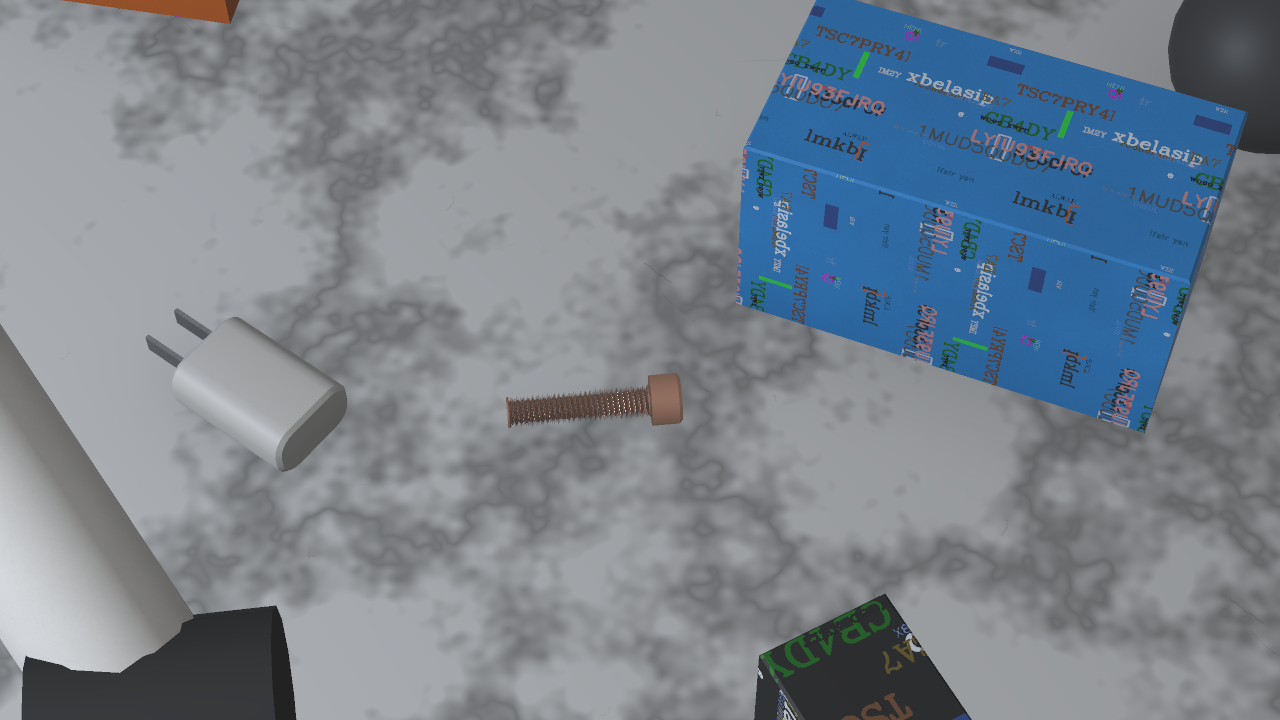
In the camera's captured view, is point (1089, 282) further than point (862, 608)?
Yes

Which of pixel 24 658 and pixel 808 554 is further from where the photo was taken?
pixel 808 554

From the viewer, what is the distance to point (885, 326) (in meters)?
0.735

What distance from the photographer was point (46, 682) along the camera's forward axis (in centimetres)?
53.8

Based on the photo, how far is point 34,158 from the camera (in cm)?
79.2

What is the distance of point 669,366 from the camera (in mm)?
743

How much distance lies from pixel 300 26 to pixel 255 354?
154 millimetres

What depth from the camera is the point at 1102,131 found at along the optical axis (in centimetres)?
69.5

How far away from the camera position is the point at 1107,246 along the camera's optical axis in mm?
671

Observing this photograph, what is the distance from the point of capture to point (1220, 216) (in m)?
0.775

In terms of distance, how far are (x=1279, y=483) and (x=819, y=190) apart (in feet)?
0.547

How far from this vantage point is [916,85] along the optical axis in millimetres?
706

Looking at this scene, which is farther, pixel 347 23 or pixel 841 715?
pixel 347 23

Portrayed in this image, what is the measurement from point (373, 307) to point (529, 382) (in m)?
0.058

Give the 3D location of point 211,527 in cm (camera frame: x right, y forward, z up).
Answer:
(-12.8, 71.0, -5.0)

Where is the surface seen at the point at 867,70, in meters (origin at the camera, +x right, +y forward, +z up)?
(0.068, 0.709, 0.086)

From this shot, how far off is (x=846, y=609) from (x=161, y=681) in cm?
22.9
